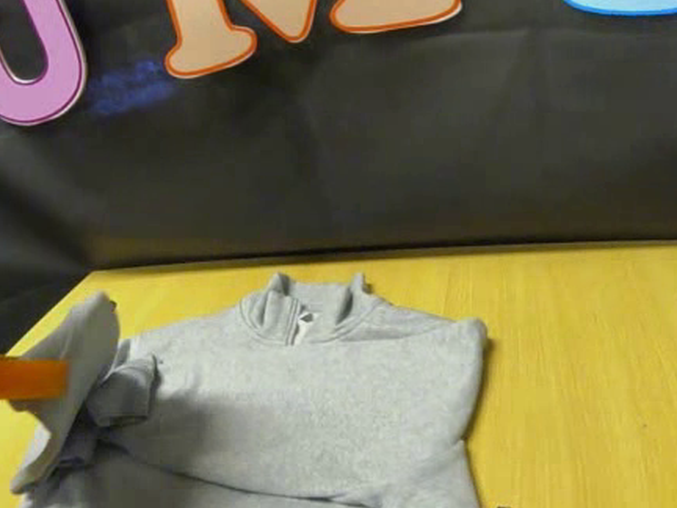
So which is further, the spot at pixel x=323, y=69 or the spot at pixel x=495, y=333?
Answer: The spot at pixel x=323, y=69.
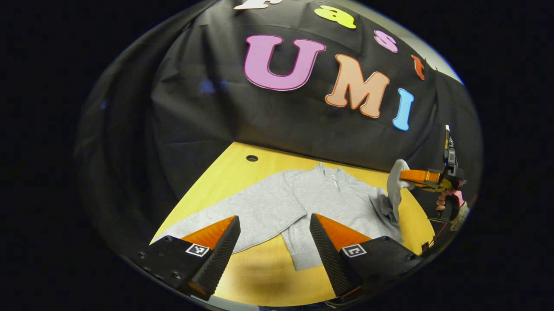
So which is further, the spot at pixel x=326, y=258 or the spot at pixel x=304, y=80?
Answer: The spot at pixel x=304, y=80.
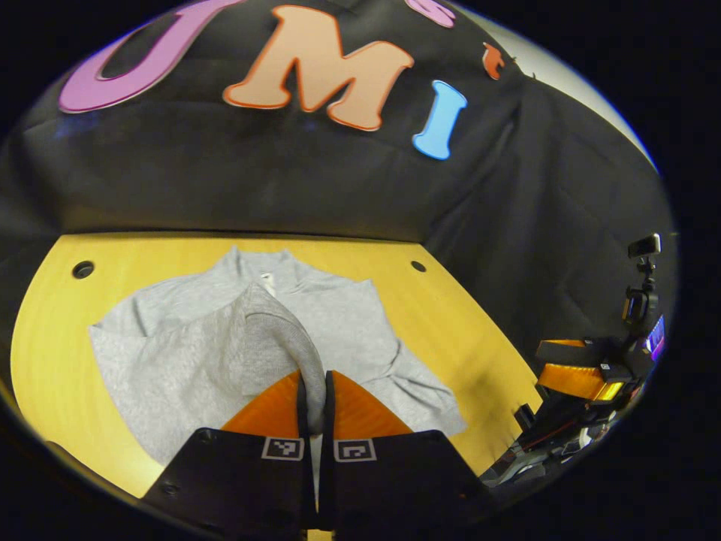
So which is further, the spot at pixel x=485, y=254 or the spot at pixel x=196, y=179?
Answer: The spot at pixel x=485, y=254.
